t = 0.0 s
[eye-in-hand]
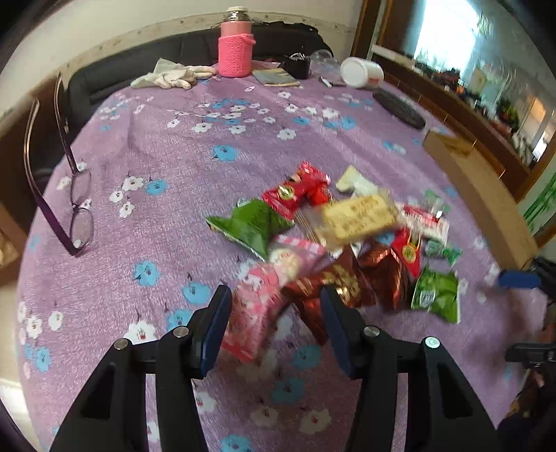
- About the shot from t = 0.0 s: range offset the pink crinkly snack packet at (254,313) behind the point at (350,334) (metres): 0.05
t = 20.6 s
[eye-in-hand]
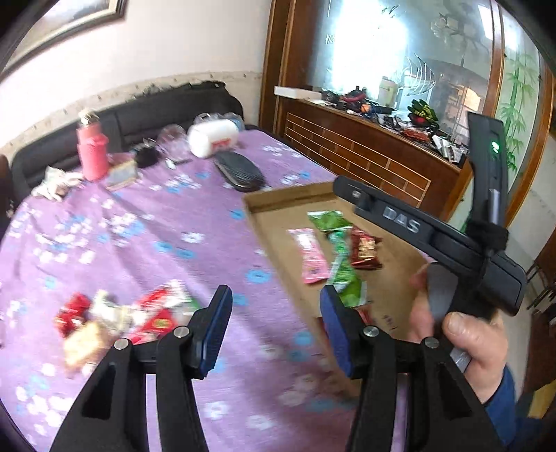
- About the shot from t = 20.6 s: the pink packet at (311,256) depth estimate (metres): 0.27
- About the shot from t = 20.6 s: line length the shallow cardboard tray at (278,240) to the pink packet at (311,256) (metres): 0.06
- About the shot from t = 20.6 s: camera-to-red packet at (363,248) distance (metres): 0.28
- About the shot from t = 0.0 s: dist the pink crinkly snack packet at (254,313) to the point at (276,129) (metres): 0.23
